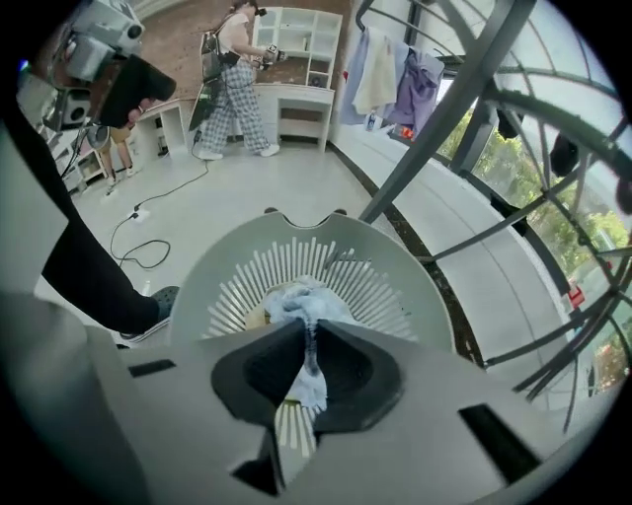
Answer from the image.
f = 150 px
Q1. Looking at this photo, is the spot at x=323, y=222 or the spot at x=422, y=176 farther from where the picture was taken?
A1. spot at x=422, y=176

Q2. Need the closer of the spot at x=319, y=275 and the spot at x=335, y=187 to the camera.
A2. spot at x=319, y=275

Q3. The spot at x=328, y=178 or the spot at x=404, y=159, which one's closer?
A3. spot at x=404, y=159

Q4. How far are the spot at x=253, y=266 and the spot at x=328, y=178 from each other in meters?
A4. 1.072

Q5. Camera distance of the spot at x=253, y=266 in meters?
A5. 0.270

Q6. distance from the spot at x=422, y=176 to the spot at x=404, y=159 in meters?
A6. 0.616

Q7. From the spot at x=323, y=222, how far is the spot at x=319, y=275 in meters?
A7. 0.145

